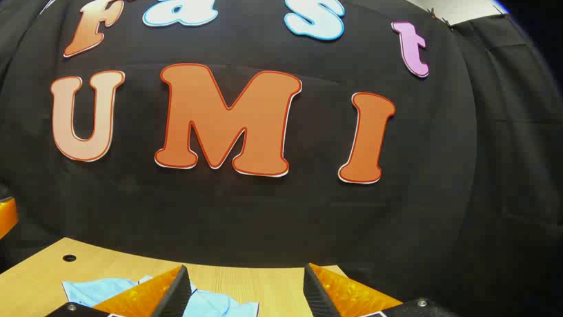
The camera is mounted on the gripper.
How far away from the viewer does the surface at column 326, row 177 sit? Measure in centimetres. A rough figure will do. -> 61 cm.
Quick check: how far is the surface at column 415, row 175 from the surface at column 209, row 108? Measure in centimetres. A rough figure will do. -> 68 cm.
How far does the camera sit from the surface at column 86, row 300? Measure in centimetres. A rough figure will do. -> 26 cm.
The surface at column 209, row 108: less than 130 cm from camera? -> Yes.
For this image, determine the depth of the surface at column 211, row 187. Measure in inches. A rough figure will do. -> 22 in.
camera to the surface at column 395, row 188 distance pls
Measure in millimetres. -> 664 mm.
